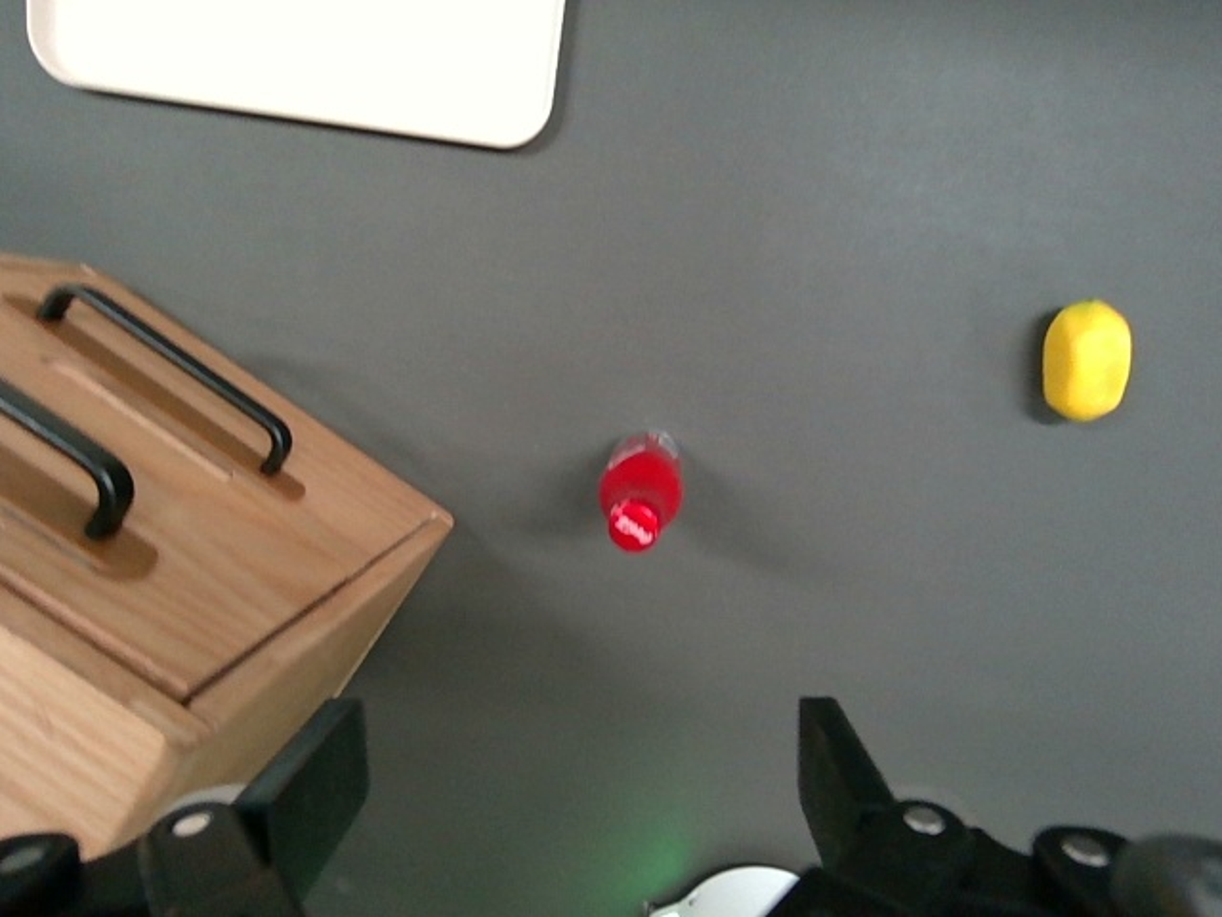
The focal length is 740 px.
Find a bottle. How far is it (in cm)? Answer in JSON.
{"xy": [642, 478], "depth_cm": 42.8}
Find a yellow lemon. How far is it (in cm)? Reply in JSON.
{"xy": [1089, 342], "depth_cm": 48.9}
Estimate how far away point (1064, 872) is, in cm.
8.6
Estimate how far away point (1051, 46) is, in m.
0.50
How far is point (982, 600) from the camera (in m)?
0.57
